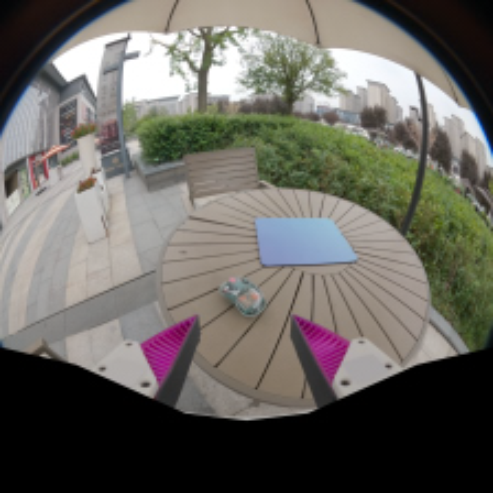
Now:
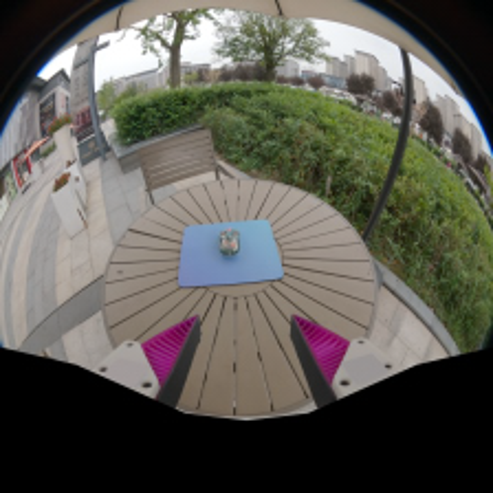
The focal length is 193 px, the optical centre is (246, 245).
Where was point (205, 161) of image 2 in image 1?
[248, 178]
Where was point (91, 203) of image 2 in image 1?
[113, 215]
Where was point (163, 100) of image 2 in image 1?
[194, 123]
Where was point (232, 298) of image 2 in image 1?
[319, 276]
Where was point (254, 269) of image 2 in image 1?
[332, 253]
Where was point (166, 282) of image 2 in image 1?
[244, 262]
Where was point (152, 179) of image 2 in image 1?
[196, 188]
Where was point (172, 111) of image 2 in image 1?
[201, 136]
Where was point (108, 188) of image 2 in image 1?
[133, 203]
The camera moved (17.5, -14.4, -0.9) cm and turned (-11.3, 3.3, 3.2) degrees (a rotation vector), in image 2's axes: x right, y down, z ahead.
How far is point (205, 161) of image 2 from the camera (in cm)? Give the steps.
Match in image 1: (248, 178)
Lens distortion: too large to triangulate
Estimated depth ≈ 112.0 cm
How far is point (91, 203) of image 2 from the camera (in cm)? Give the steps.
Match in image 1: (113, 215)
Lens distortion: too large to triangulate
Estimated depth ≈ 205.7 cm
